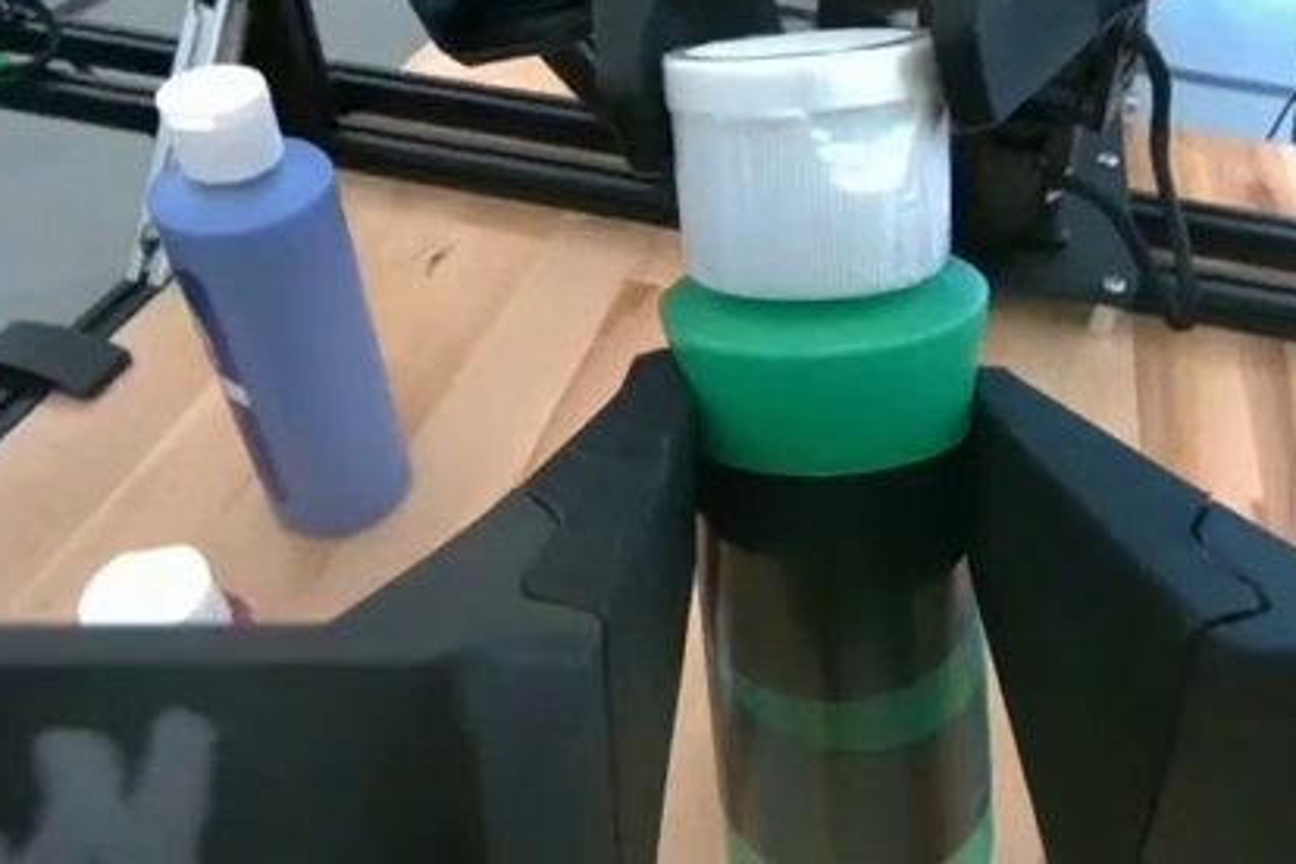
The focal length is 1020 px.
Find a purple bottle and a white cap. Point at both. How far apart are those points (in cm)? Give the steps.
Purple bottle: at (242, 195), depth ≈ 27.5 cm
White cap: at (214, 101), depth ≈ 26.4 cm
Offset in the image plane ≈ 2.4 cm
Depth offset = 27.5 - 26.4 = 1.1 cm
Distance = √(offset in the image plane² + depth offset²) = √(2.4² + 1.1²) = 2.6 cm
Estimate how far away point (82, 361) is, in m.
0.406
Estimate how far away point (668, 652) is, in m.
0.084
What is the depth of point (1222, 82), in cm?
241.1
